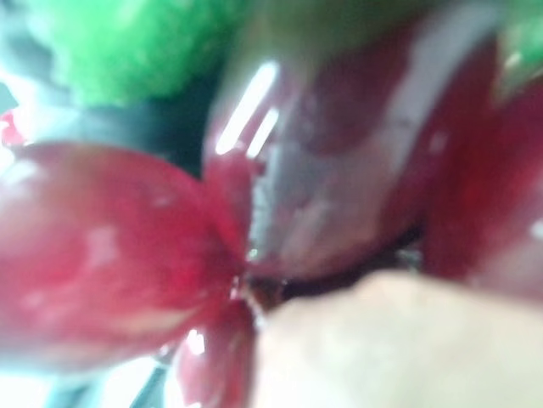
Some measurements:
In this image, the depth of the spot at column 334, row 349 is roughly 2.1 inches.
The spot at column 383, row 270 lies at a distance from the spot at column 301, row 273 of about 0.9 inches.
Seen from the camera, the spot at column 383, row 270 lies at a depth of 2.8 inches.
